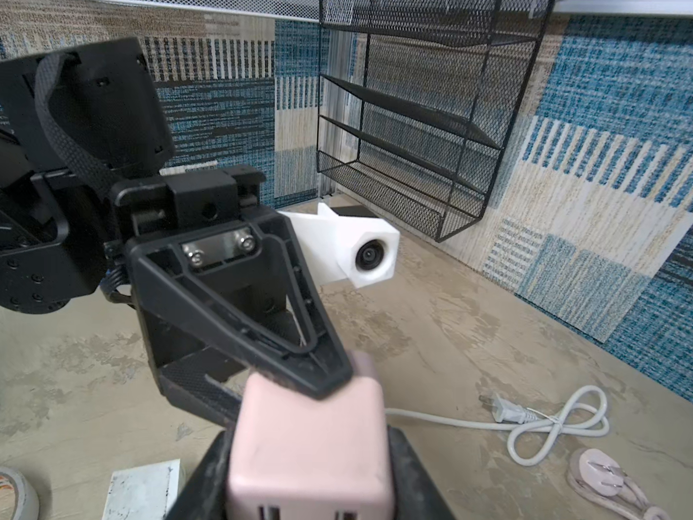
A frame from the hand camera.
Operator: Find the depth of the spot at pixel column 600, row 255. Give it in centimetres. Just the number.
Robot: 52.0
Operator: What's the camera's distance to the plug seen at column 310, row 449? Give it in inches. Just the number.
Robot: 3.2
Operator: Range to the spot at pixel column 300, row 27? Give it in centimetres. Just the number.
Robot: 68.0
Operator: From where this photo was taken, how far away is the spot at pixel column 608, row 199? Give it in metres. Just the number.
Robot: 0.498
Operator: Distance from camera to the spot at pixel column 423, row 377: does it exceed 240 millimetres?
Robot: yes
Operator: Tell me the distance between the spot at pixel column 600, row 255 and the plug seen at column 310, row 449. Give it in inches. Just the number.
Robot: 22.5
